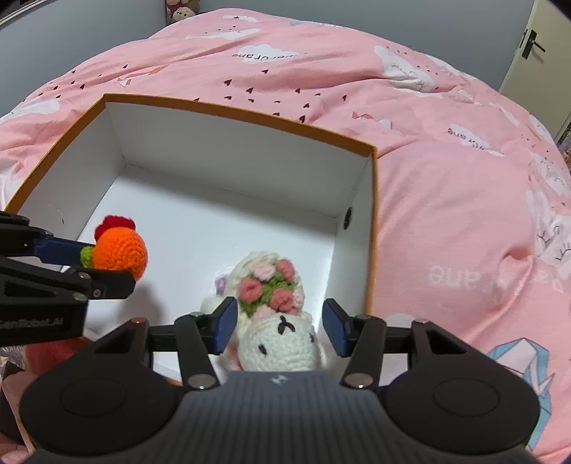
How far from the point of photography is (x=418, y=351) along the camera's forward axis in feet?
0.221

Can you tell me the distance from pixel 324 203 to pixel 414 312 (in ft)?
0.499

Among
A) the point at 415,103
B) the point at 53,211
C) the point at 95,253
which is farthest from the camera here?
the point at 415,103

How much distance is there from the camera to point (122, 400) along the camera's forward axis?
4.4cm

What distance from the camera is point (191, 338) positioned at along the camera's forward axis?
7.9 centimetres

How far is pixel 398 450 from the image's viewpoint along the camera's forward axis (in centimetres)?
3.4

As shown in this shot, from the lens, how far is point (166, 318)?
9.10 inches

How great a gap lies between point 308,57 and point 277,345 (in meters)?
0.553

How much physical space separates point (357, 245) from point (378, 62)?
55.9cm

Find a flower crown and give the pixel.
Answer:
[282,298]

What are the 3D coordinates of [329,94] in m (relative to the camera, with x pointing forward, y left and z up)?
(0.421, -0.086, 0.261)

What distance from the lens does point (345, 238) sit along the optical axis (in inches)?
9.86

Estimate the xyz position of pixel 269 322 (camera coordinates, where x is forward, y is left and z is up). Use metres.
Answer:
(0.172, 0.007, -0.054)

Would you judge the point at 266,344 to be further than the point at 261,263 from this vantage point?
No

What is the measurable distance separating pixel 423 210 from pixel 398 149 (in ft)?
0.368

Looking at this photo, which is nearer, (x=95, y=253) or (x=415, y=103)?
(x=95, y=253)

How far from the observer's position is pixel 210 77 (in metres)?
0.396

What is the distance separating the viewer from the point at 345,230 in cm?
26.0
